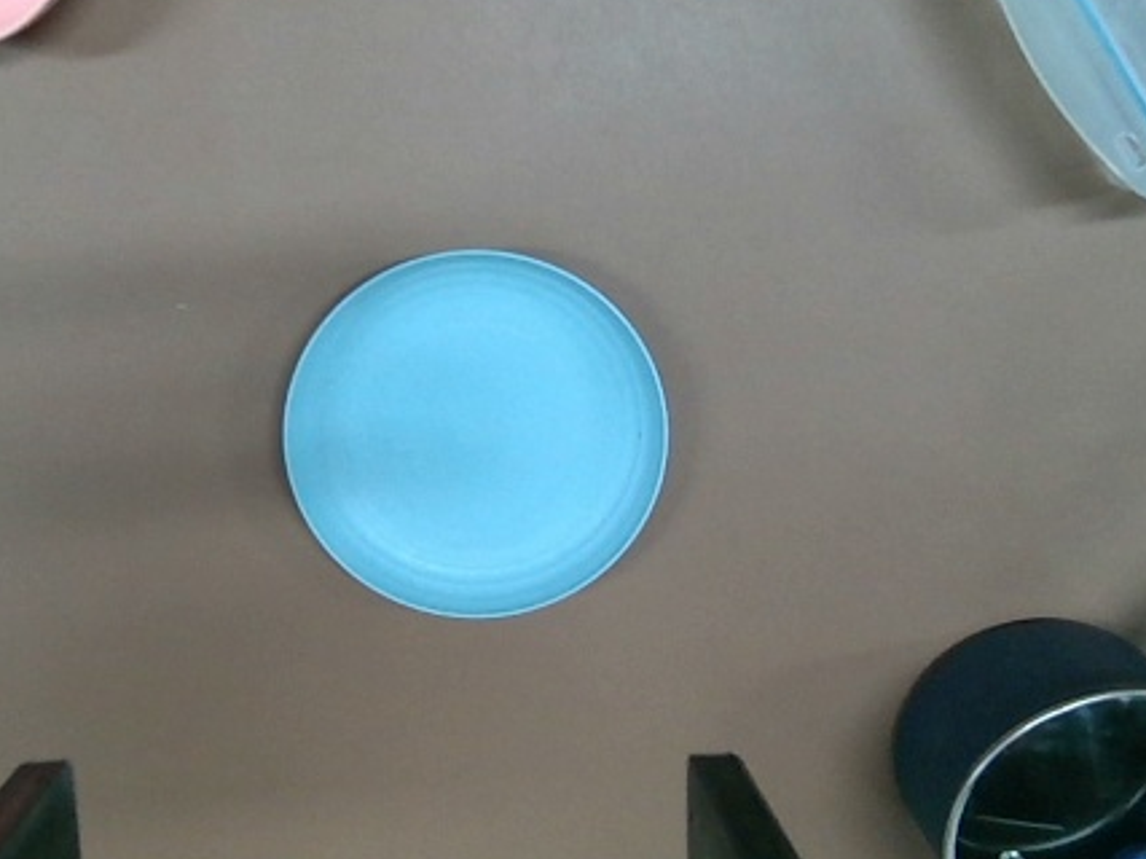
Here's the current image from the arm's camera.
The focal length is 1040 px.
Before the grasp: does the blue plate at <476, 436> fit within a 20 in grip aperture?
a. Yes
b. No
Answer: a
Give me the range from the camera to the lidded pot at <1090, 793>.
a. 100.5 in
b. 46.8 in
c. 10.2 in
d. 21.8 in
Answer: d
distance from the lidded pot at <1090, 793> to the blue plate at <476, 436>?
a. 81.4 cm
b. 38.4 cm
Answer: b
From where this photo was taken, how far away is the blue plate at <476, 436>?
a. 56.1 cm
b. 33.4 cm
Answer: a
